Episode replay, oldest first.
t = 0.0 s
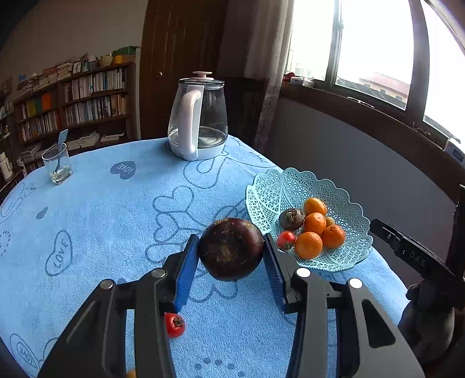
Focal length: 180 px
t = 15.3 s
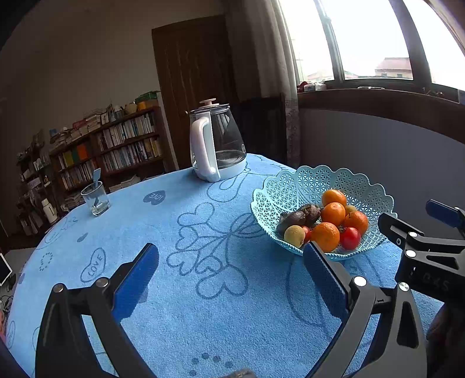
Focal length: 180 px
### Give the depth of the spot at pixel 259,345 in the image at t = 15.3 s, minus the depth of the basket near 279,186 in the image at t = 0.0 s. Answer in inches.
-8.1 inches

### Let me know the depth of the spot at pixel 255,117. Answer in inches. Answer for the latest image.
roughly 52.8 inches

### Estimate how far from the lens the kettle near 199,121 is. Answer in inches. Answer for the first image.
roughly 14.4 inches

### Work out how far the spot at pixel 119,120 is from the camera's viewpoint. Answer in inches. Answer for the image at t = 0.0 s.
roughly 58.5 inches

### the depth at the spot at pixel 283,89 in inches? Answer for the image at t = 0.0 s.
roughly 40.5 inches

